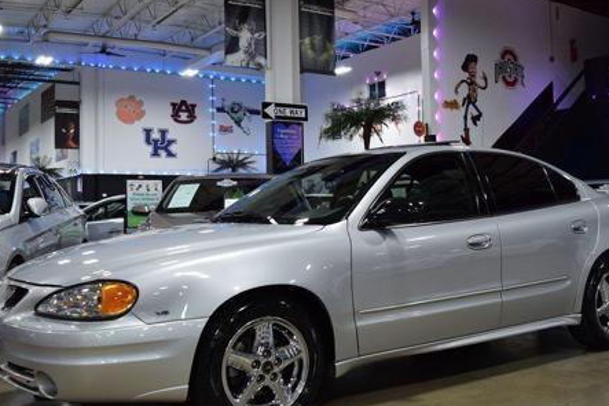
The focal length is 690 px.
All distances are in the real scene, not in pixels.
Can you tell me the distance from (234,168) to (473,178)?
847 inches

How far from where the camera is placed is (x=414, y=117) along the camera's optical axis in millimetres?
20501

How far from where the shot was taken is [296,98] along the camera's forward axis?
12.6 metres

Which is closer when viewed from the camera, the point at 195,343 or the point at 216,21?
the point at 195,343

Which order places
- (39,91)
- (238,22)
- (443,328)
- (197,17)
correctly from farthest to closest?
(39,91) → (197,17) → (238,22) → (443,328)

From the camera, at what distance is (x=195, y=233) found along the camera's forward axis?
12.3ft

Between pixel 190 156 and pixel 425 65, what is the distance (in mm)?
12367

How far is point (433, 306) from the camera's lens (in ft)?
12.9

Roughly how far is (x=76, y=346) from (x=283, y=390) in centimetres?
103

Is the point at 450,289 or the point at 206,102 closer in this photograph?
the point at 450,289

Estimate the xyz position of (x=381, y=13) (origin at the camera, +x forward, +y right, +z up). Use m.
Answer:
(23.00, 2.61, 6.43)

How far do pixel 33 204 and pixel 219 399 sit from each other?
10.7 ft

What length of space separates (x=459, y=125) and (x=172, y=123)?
42.2 ft

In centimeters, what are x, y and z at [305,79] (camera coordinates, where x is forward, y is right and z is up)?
(2621, 5, 476)

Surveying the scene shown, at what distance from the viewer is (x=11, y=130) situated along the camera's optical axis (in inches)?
1319

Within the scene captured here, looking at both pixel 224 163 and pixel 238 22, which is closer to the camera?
pixel 238 22

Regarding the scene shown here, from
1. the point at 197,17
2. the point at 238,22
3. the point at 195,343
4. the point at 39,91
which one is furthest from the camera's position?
the point at 39,91

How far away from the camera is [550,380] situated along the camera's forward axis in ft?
14.1

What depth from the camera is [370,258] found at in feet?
12.1

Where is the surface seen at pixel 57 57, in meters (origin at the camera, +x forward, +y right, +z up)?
(25.23, -9.20, 5.42)

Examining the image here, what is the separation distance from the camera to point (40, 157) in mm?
27127

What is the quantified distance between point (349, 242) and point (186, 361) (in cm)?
106

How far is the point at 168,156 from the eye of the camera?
25.0 metres
